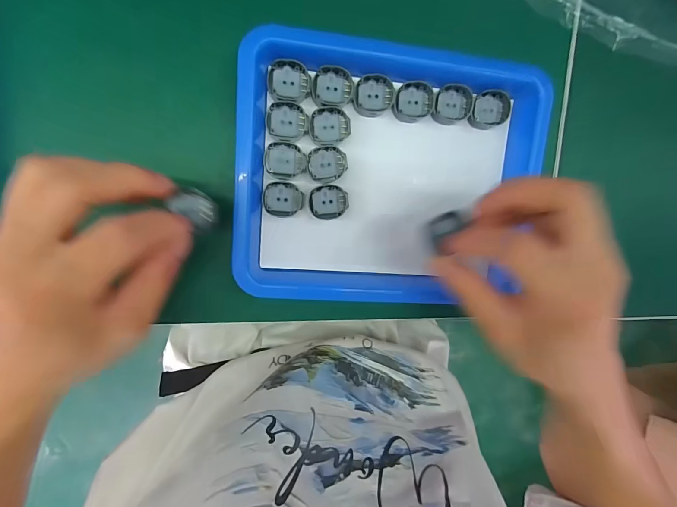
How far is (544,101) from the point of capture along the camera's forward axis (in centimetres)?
23.7

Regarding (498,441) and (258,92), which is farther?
(498,441)

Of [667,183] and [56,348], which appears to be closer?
[56,348]

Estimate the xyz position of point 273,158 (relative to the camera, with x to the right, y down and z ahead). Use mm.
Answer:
(-45, -66, 230)

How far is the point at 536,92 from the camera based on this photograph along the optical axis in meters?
0.236

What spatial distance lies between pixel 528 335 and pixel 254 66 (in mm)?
225

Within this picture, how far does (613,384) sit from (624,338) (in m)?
1.404

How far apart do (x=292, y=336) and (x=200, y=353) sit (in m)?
0.099

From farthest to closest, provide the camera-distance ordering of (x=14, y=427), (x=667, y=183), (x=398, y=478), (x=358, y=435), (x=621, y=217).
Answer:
(x=621, y=217), (x=667, y=183), (x=358, y=435), (x=398, y=478), (x=14, y=427)

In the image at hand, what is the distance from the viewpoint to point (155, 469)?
0.249m

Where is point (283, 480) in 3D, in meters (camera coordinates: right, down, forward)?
(-0.032, 0.132, 0.192)

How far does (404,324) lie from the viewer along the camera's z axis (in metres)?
0.384

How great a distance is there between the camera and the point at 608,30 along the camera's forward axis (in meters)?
0.260

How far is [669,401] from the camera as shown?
107.5cm

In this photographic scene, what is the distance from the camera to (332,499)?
7.64 inches

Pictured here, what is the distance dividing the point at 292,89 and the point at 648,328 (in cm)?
151.5

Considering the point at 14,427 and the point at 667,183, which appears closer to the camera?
the point at 14,427

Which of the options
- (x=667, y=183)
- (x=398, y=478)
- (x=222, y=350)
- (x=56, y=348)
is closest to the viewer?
(x=56, y=348)

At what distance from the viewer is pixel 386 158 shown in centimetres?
24.5

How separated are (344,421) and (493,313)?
0.141 meters

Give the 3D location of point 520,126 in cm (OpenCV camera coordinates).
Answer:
(13.7, -9.6, 24.9)

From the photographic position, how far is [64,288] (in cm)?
13.4

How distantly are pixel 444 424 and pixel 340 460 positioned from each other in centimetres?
11.2
